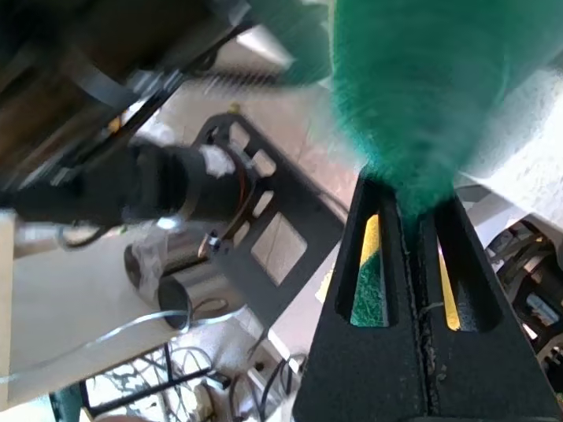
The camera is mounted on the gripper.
Could you tell me how far apart point (42,338) and point (525,306) really are? -> My estimate is 148.4 centimetres.
Need to know if point (559,290) is further from the camera than point (187,276). Yes or no? -> no
How far from the camera would you say point (90,109) is? -> The depth is 20.0 centimetres.
Judging from the image, how far is point (559,290) from point (90,109)? -> Around 102.3 centimetres, point to point.
Guess how far point (87,342) is from the lens. -> The depth is 177.1 centimetres.
